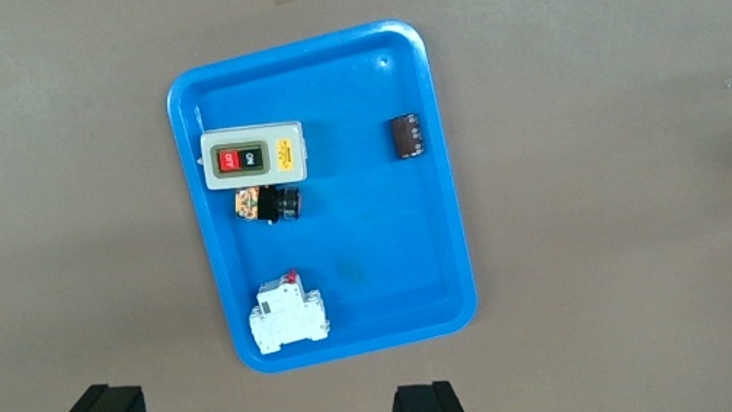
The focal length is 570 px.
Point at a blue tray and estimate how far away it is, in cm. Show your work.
Pixel: (377, 239)
Opposite edges: (287, 45), (364, 352)
Size in the image = √((364 - 287)² + (352 - 45)²) = 317 px
True size ≈ 32.8 cm
Depth = focal length × true size / size in the image = 570 × 32.8 / 317 = 59.0 cm
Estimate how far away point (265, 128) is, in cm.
54.3
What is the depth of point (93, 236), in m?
0.619
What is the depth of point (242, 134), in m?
0.543
